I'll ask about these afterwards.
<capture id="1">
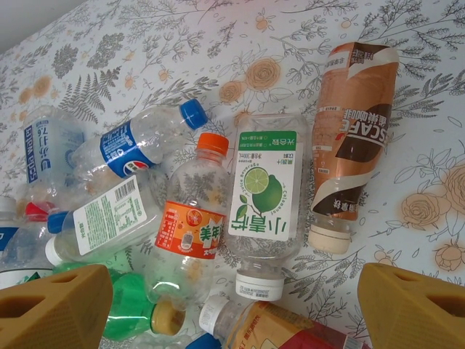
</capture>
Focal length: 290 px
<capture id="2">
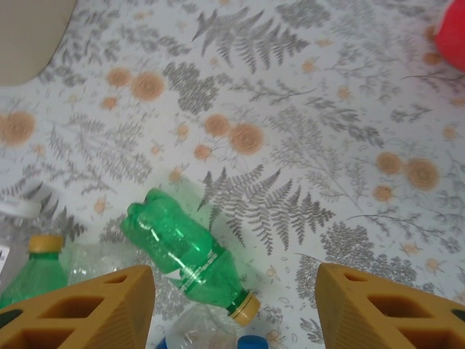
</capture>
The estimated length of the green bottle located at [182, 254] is 157 millimeters.
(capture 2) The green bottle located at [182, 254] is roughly 57 millimeters across.
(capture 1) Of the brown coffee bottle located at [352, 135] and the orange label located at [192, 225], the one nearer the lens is the brown coffee bottle.
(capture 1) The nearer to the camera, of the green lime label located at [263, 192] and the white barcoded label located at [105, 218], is the green lime label.
